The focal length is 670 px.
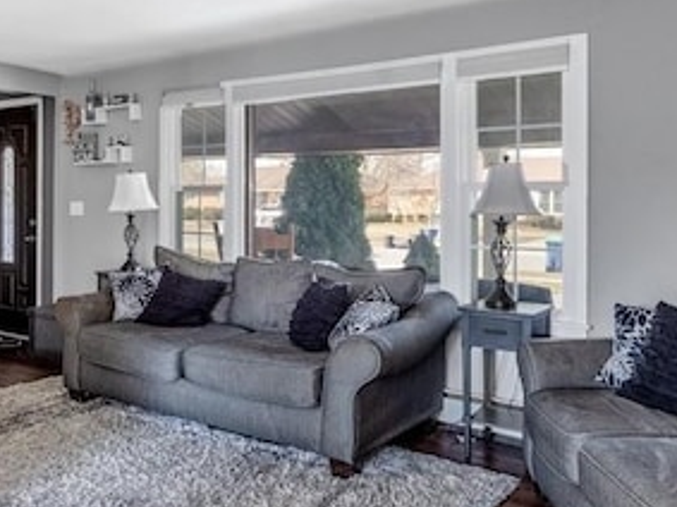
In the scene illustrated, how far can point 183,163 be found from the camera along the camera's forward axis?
5016mm

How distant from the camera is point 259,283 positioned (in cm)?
400

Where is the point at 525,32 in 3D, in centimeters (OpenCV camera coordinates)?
(98, -118, 354)

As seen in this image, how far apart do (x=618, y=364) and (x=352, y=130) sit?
2.15 metres

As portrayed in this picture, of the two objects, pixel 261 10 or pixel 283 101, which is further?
pixel 283 101

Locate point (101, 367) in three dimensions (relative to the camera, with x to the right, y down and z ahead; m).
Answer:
(-1.39, 0.65, 3.90)

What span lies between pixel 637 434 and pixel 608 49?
6.20 feet

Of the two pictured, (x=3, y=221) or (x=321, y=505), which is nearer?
(x=321, y=505)

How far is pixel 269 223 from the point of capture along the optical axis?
4667 millimetres

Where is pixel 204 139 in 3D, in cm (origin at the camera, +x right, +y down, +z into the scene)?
(-101, -86, 490)

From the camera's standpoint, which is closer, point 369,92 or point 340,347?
point 340,347

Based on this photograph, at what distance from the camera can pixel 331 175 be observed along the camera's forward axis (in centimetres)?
437

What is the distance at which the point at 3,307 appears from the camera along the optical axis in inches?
244

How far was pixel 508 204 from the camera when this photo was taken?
3.27 m

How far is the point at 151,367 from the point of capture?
3.61 m

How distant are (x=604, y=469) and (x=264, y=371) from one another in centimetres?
157

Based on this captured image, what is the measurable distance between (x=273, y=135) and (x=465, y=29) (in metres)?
1.50

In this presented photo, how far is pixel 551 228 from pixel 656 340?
101 cm

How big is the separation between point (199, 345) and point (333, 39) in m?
2.06

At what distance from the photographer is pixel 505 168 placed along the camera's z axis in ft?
10.9

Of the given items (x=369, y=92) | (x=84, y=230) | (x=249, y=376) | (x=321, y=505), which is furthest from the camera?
(x=84, y=230)

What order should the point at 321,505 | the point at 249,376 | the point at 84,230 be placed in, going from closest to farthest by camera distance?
1. the point at 321,505
2. the point at 249,376
3. the point at 84,230

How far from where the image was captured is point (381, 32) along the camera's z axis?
3.99 m
